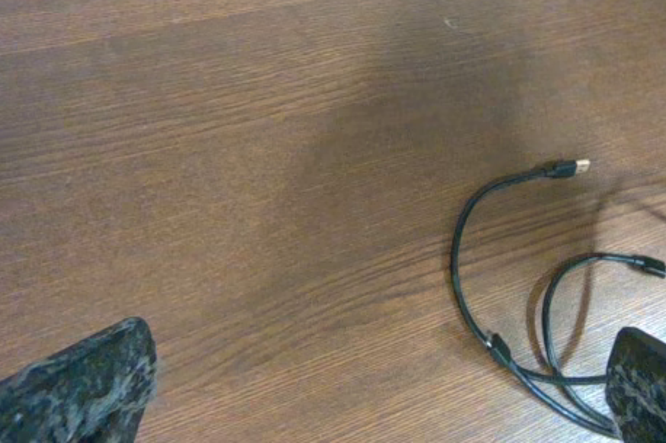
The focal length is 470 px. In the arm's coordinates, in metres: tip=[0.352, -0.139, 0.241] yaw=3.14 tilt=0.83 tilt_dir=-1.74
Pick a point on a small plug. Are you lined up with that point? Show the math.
Small plug: pixel (646, 263)
Spot straight below the gripper: (323, 356)
Gap right in the image ≈ 0.266 m
Gap up in the image ≈ 0.075 m
Image right, in the arm's axes = (cos(yaw), sin(yaw)) = (cos(3.14), sin(3.14)) = (-1.000, 0.002)
Image up, in the arm's axes = (-sin(yaw), cos(yaw)) = (-0.002, -1.000)
Move = gap right × image right + gap up × image up = 0.266 × (-1.000, 0.002) + 0.075 × (-0.002, -1.000) = (-0.266, -0.074) m
Target = tip + move = (0.352, -0.139) + (-0.266, -0.074) = (0.086, -0.213) m
Distance to move = √((-0.266)² + (-0.074)²) = 0.276 m
Lined up (within 0.02 m)? 0.276 ≥ 0.02, so no
